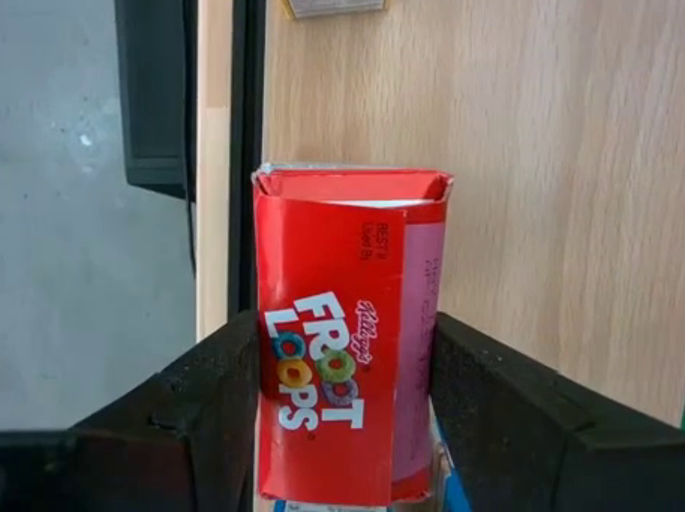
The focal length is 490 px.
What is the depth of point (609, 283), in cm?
20.9
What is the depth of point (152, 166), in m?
0.618
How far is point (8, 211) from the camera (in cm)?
115.3
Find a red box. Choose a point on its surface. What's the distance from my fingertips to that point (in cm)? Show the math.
Where the fingertips would meet: pixel (344, 332), depth ≈ 11.0 cm
Red box: pixel (349, 222), depth ≈ 9.0 cm
Forward = object depth - fingertip depth = 9.0 - 11.0 = -2.0 cm
Right of the fingertips ≈ -0.1 cm
Down from the fingertips ≈ -2.4 cm
Distance = √(forward² + right² + down²) = √((-2.0)² + (-0.1)² + (-2.4)²) = 3.1 cm
